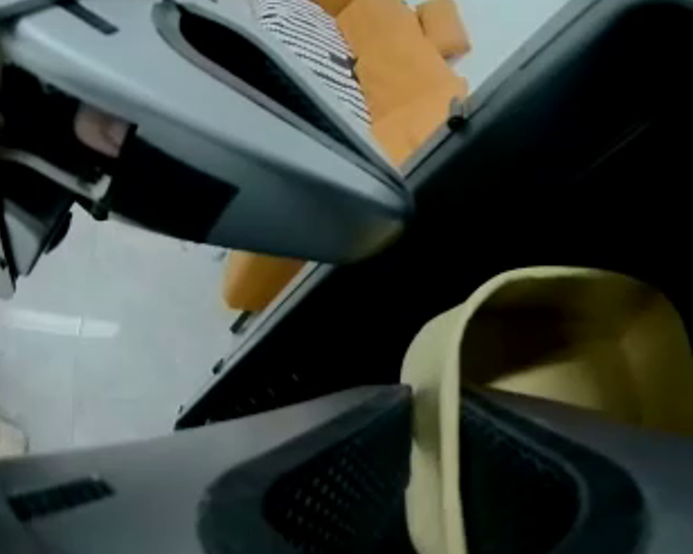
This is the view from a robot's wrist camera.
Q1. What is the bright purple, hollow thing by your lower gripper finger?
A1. It's yellow, not purple.

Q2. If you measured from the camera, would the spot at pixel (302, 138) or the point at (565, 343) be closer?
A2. That's the spot at pixel (302, 138).

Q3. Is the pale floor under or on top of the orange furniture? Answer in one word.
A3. Under

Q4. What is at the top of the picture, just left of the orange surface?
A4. Something with black and white stripes

